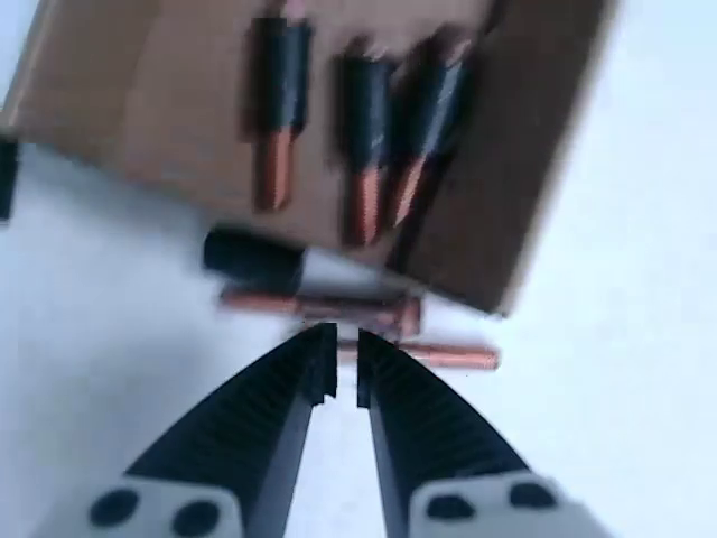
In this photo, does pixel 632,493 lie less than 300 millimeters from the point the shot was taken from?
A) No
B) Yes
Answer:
B)
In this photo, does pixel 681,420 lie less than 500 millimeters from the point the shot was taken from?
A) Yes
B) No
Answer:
A)
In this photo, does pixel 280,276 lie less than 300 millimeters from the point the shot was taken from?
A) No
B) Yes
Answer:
B)
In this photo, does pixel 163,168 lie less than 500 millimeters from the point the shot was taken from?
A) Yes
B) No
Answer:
A)
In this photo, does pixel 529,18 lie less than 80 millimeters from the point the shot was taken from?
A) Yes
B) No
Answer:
B)
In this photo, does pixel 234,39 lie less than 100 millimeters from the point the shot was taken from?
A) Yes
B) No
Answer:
B)
